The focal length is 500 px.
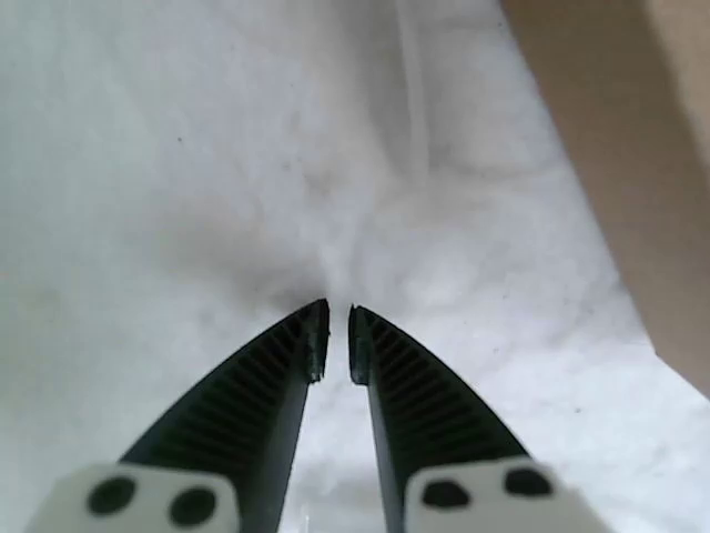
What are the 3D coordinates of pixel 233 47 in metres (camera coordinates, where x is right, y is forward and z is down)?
(-0.030, 0.114, -0.050)

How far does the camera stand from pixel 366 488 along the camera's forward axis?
0.153 metres

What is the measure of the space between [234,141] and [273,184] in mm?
14

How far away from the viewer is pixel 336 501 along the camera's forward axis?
154 mm

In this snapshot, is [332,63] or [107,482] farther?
[332,63]

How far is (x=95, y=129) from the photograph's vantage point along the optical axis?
0.390 ft

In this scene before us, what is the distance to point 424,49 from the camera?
0.116 meters

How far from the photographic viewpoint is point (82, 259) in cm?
12.9

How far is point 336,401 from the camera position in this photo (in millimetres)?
143

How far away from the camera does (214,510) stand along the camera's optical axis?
71mm

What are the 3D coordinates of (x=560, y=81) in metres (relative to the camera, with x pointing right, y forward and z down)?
(0.041, 0.106, -0.039)

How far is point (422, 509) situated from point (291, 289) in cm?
7.4

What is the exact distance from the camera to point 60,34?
11.2cm

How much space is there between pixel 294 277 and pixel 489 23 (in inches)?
3.04

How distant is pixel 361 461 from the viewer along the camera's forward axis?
0.149 metres

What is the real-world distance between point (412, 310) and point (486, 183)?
39mm

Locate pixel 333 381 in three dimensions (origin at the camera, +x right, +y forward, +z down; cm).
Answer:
(-0.9, 14.2, 3.2)

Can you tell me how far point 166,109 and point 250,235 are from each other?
0.035 metres

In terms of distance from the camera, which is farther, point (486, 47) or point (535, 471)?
point (486, 47)
